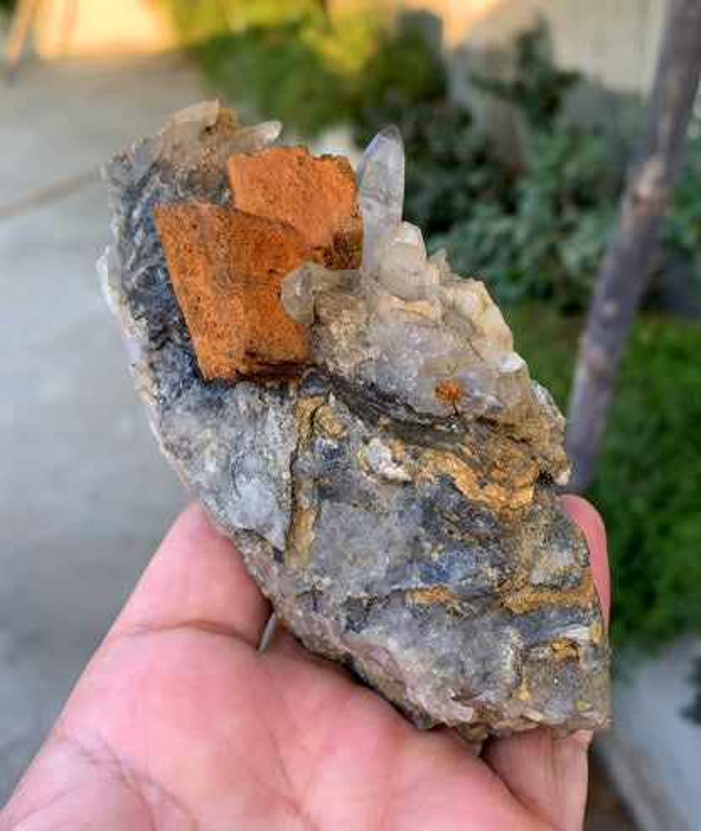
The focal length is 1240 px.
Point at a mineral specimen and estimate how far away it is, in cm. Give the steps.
Location: (373, 452)
Edges: (155, 139), (565, 730)
Size in the image = √((565 − 155)² + (730 − 139)²) = 719 px
Physical size ≈ 12.0 cm
Depth = focal length × physical size / size in the image = 1240 × 12.0 / 719 = 20.7 cm
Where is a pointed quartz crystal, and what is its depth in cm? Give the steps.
Location: (379, 191)
Edges: (369, 273), (388, 127)
Size in the image = √((388 − 369)² + (273 − 127)²) = 147 px
Physical size ≈ 2.6 cm
Depth = focal length × physical size / size in the image = 1240 × 2.6 / 147 = 21.9 cm
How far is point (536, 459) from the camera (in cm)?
21.5
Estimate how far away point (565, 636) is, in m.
0.207
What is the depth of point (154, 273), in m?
0.214
